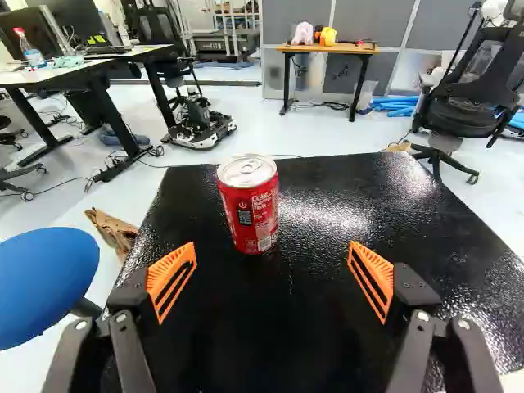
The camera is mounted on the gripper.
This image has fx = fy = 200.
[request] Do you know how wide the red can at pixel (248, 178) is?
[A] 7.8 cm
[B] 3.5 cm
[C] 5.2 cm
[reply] [C]
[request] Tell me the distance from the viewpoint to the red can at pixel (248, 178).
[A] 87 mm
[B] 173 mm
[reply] [B]
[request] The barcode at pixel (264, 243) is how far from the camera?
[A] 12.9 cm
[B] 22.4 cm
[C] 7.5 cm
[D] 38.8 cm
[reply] [B]
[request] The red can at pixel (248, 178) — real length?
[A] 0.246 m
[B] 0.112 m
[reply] [B]
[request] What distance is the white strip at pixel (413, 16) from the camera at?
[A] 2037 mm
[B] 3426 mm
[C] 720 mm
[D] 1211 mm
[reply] [A]
